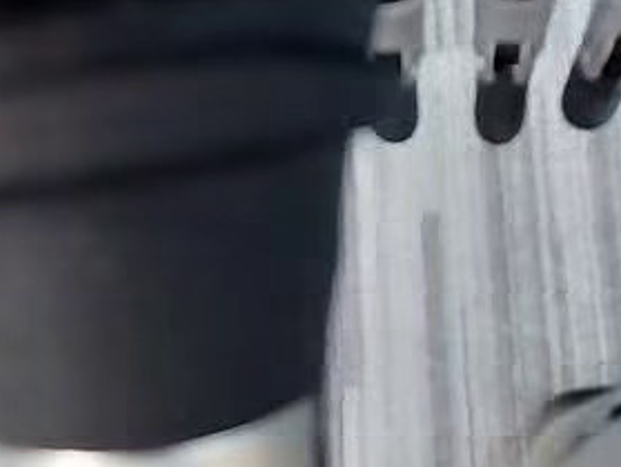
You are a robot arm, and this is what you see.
Camera distance of the spot at (x=45, y=254)? 5.6 centimeters
The spot at (x=615, y=159) — depth? 57.6 centimeters
How far is the spot at (x=448, y=141) from where the picture was taken? 66.1 centimeters
Is the spot at (x=610, y=12) nearer to the camera than the spot at (x=481, y=385), or the other way round? the spot at (x=610, y=12)
